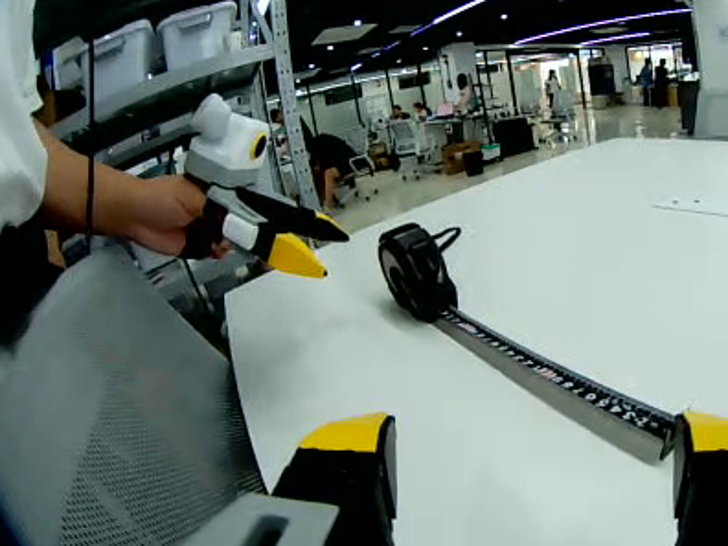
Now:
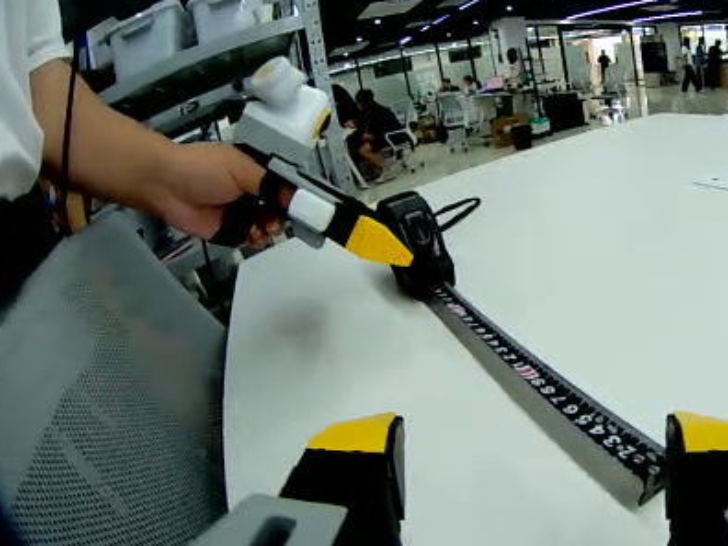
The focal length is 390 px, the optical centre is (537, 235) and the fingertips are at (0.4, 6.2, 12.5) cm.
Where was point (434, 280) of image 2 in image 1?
[440, 303]
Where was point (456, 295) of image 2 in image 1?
[463, 315]
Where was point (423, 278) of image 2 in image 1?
[430, 302]
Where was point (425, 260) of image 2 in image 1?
[431, 286]
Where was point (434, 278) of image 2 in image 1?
[440, 302]
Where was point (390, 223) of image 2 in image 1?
[397, 253]
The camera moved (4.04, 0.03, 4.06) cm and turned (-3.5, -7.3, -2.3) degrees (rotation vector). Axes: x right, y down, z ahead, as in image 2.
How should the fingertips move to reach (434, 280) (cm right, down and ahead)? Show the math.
In image 1: (440, 303)
Lens distortion: small
With the camera's turn undone = (440, 303) rotated by (3.5, 7.3, 2.3) degrees = (490, 275)
Disparity in x = 490 − 434 = 56 px
Pixels from centre = 490 − 537 = -47 px
Depth = (focal length × move right − pixels from centre × move ahead) ÷ disparity = (390 × 4.04 − (-47) × 4.06) ÷ 56 = (1575.6 − (-190.82)) ÷ 56 = 1766.42 ÷ 56 = 31.5 cm
Right of the camera ≈ -8.5 cm
Down from the camera ≈ 3.8 cm
From the fingertips = (right, down, depth) − fingertips = (-8.5, 3.8, 31.5) − (0.4, 6.2, 12.5) = (-8.9, -2.4, 19.0) cm
If I closed now, would that point be between the fingertips? no
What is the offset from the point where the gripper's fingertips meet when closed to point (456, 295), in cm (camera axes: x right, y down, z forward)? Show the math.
In image 1: (463, 315)
Lens distortion: small
With the camera's turn undone = (463, 315) rotated by (3.5, 7.3, 2.3) degrees = (511, 287)
Disparity in x = 511 − 456 = 55 px
Pixels from centre = 511 − 537 = -26 px
Depth = (focal length × move right − pixels from centre × move ahead) ÷ disparity = (390 × 4.04 − (-26) × 4.06) ÷ 55 = (1575.6 − (-105.56)) ÷ 55 = 1681.16 ÷ 55 = 30.6 cm
Right of the camera = (x − centre x) × depth ÷ focal length = (456 − 537) × 30.6 ÷ 390 = -6.4 cm
Down from the camera = (y − centre y) × depth ÷ focal length = (295 − 235) × 30.6 ÷ 390 = 4.7 cm
From the fingertips = (right, down, depth) − fingertips = (-6.4, 4.7, 30.6) − (0.4, 6.2, 12.5) = (-6.8, -1.5, 18.1) cm
If I closed now, would that point be between the fingertips? no
